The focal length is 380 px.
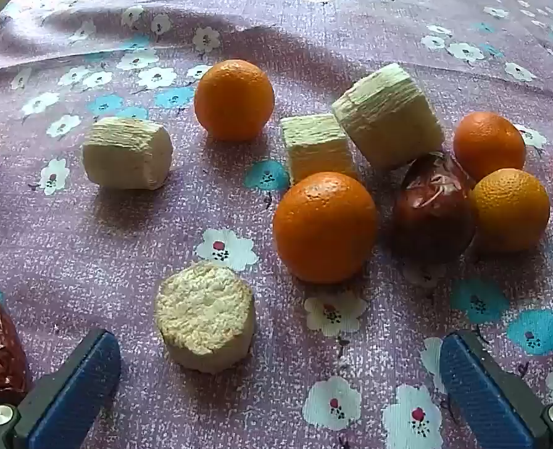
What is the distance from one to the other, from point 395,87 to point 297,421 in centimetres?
11.2

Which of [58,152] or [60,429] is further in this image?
[58,152]

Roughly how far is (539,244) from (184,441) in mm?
149

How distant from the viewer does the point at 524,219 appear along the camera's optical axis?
115 millimetres

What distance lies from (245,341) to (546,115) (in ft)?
0.726

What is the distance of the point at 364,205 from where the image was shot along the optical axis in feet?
0.368

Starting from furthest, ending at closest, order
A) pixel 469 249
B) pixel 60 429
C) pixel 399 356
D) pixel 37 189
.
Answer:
pixel 37 189
pixel 469 249
pixel 399 356
pixel 60 429

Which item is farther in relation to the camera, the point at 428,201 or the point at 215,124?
the point at 215,124

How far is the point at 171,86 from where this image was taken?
0.200 meters

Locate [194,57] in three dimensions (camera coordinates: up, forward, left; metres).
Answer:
(0.105, 0.219, 0.052)

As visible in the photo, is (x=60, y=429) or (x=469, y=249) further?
(x=469, y=249)

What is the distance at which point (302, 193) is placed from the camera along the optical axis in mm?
112

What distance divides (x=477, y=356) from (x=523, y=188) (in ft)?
0.219

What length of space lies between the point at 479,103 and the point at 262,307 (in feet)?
0.551

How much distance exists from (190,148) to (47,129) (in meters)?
0.096

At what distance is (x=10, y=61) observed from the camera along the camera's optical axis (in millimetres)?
243

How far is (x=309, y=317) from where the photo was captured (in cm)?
11.8

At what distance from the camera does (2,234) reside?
0.462ft

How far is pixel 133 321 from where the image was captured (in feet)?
0.390

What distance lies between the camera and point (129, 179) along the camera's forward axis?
0.472 feet

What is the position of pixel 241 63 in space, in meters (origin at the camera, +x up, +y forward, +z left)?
(0.069, 0.151, 0.015)

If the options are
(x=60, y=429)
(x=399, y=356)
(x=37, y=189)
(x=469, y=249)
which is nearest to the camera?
(x=60, y=429)

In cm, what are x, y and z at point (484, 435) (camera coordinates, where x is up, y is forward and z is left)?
(-5.3, 7.4, -5.2)
